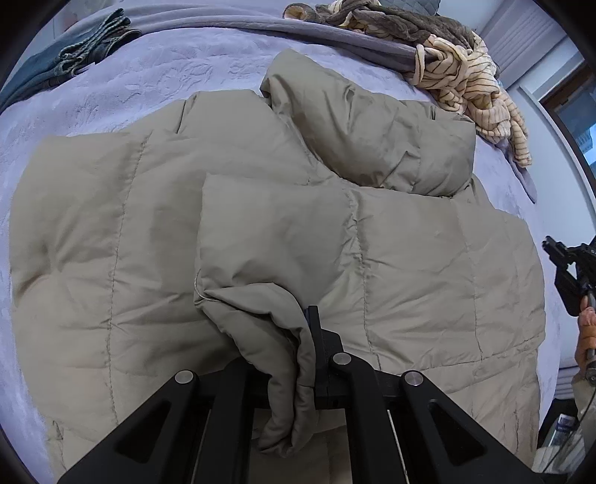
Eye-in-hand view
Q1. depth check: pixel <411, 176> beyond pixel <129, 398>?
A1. Yes

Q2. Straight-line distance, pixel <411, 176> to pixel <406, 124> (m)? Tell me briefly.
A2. Approximately 0.052 m.

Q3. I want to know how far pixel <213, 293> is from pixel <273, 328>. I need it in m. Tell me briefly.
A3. approx 0.027 m

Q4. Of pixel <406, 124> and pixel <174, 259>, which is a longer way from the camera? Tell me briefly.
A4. Pixel <406, 124> is further away.

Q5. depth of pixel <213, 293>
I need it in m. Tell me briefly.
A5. Maybe 0.085 m.

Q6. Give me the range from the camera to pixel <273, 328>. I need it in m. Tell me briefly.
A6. That's 0.084 m.

